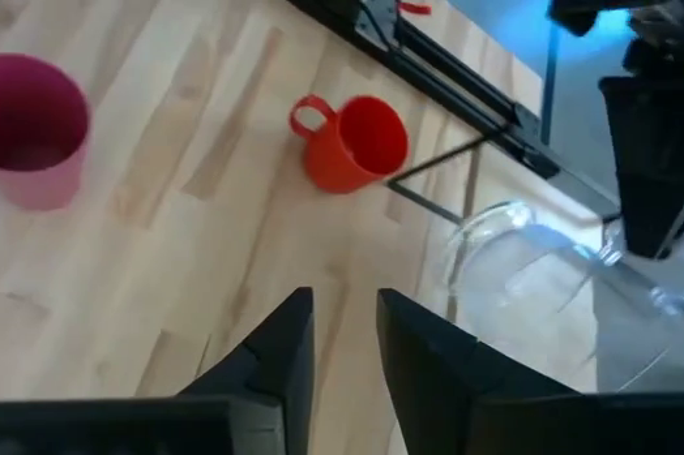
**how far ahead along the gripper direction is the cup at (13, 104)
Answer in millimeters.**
approximately 212 millimeters

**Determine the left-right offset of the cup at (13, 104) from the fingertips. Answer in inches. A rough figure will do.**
9 inches to the left

